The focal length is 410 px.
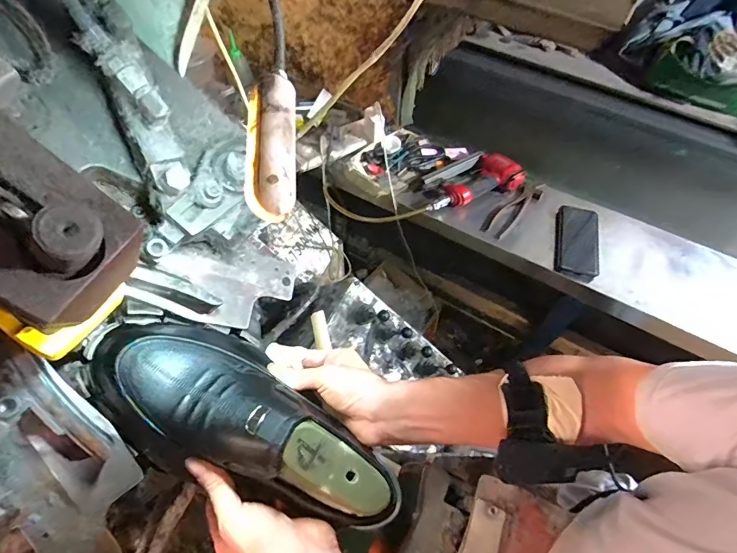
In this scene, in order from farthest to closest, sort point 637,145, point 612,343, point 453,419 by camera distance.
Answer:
point 612,343 > point 637,145 > point 453,419

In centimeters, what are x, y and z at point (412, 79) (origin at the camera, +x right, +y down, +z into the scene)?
(10.7, -47.9, 100.4)

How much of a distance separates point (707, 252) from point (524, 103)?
0.68m

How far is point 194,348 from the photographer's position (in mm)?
396

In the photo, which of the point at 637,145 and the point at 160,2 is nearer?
the point at 160,2

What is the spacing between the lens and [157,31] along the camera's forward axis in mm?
406

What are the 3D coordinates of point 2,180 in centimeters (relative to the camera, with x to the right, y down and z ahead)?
(-11.9, -3.1, 13.4)

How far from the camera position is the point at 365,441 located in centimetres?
41.1

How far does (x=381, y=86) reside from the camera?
1.02 meters

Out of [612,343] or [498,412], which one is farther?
[612,343]

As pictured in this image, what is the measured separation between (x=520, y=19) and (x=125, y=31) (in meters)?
0.71

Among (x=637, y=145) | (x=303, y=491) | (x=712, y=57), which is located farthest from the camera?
(x=637, y=145)

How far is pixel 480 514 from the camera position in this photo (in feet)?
1.35

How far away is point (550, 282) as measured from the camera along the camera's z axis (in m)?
0.90

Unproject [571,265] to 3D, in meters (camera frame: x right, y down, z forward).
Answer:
(0.426, -0.022, 0.870)

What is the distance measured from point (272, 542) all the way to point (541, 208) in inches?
34.36

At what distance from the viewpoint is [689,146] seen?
3.682 ft

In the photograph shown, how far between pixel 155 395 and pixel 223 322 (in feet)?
0.37

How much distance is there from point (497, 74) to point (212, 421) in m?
1.30

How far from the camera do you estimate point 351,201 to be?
3.646 feet

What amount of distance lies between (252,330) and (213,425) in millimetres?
156

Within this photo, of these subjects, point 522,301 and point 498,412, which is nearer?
point 498,412

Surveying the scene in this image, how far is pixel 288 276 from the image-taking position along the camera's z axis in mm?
510
